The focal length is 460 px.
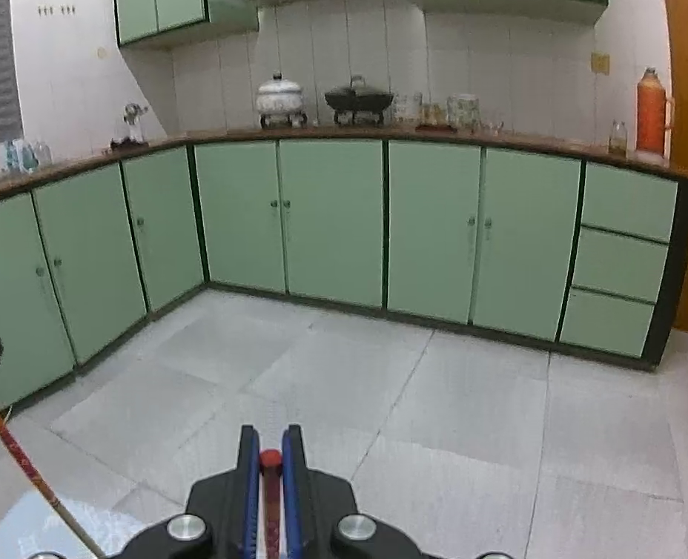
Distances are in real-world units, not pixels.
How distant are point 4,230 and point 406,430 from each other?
144.5cm

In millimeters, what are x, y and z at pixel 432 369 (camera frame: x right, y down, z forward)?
(328, 319, 1615)

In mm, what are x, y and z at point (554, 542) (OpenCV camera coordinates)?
(547, 612, 894)

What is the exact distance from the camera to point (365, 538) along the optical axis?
0.226ft

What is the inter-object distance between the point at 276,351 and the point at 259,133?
940 millimetres

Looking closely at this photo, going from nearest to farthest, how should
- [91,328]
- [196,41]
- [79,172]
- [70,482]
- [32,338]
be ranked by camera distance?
[70,482] < [32,338] < [79,172] < [91,328] < [196,41]

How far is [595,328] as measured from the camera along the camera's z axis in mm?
1583

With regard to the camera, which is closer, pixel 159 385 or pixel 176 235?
pixel 159 385

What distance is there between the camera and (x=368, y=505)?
1.038 meters

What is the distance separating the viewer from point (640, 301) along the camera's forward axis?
1.465 meters

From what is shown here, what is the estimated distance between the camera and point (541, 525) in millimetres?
946

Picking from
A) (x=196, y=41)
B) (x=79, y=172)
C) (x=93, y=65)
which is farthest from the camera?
(x=196, y=41)

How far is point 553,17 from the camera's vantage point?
1.622 m

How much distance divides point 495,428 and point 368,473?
0.444m

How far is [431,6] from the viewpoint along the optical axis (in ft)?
5.736

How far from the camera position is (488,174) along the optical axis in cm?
156.7

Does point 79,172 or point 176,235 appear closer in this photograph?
point 79,172

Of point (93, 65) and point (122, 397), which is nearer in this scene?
point (122, 397)

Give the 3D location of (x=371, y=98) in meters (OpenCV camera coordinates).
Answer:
(0.137, -0.783, 1.861)

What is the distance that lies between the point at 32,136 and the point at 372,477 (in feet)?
6.748

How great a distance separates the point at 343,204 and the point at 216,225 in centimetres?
68.8

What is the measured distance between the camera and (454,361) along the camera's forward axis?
1662 mm

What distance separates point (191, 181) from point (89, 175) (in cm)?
62.8
